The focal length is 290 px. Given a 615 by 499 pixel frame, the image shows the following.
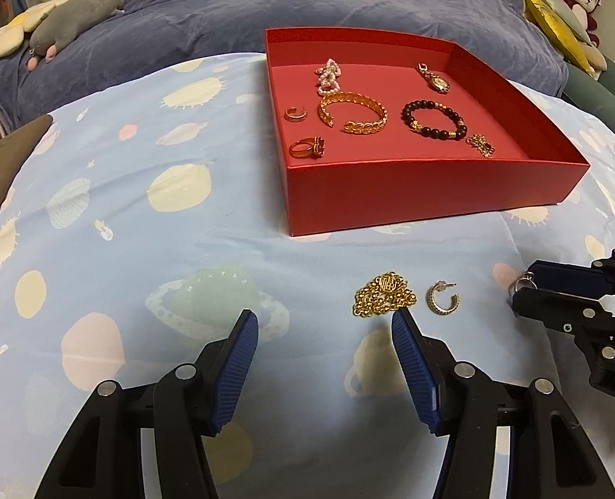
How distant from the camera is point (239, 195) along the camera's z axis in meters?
0.170

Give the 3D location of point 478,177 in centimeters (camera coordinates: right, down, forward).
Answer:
(9.4, -4.0, 13.5)

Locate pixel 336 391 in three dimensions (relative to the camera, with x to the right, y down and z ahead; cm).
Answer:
(1.2, 6.2, 11.3)

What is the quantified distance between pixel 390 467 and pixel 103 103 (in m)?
0.412

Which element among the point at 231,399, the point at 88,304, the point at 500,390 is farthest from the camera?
the point at 88,304

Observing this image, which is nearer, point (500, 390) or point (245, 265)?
point (500, 390)

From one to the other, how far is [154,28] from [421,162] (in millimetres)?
824

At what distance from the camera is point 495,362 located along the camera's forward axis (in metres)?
0.117

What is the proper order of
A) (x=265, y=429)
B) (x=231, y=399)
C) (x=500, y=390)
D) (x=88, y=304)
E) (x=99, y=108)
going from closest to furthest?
(x=500, y=390)
(x=231, y=399)
(x=265, y=429)
(x=88, y=304)
(x=99, y=108)

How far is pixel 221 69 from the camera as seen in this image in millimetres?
271

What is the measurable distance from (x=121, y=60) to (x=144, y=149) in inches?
26.45

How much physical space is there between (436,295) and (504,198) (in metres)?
0.089

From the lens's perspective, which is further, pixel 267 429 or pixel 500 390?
pixel 267 429

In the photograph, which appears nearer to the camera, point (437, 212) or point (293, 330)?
point (293, 330)

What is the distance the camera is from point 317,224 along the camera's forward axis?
0.488ft

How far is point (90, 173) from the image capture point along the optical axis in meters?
0.182

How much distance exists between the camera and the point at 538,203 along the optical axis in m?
0.172

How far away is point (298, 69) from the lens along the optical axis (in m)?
0.271

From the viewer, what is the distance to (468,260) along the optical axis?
0.493 feet

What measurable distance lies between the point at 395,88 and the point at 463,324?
0.803ft

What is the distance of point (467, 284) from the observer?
0.467ft

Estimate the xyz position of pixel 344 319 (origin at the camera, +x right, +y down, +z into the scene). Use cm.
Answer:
(1.7, 3.3, 13.2)

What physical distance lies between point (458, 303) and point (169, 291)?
0.150 meters
